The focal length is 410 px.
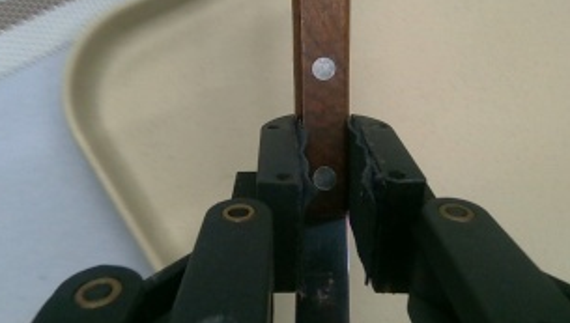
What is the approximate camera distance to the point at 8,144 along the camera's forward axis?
13.5 cm

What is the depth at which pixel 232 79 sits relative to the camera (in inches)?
5.92

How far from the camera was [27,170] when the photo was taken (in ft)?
0.44

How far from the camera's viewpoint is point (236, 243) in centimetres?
6.4

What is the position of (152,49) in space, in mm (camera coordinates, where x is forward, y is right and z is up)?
(146, -48, 41)

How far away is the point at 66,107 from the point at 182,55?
0.04 metres

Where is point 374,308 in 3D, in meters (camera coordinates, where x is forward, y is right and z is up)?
(0.147, 0.032, -0.053)

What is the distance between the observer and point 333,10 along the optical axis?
3.60 inches

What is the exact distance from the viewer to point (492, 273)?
58 mm

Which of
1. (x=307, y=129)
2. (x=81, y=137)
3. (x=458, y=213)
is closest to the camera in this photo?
(x=458, y=213)

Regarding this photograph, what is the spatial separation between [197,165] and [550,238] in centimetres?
14.3

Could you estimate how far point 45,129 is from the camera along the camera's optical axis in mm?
138

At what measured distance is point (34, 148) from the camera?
137 millimetres

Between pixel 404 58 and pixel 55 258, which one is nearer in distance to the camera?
pixel 55 258

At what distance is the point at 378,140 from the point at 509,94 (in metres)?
0.12

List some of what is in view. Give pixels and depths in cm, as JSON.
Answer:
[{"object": "tray", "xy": [492, 62], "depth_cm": 17.2}, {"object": "riveted brown handle", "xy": [320, 34], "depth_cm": 9.2}]

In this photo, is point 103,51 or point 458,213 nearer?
point 458,213
